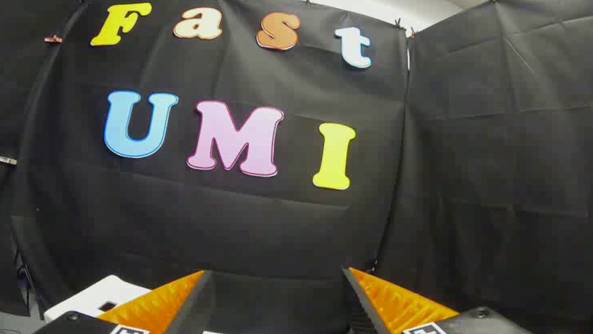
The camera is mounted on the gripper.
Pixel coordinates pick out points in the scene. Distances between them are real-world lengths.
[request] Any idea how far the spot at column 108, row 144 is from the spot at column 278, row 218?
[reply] 31.3 inches.
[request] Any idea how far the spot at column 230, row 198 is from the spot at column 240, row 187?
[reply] 2.4 inches.
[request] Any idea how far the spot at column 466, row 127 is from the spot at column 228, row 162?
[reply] 39.7 inches.
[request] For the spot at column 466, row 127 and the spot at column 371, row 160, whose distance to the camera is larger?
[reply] The spot at column 371, row 160.
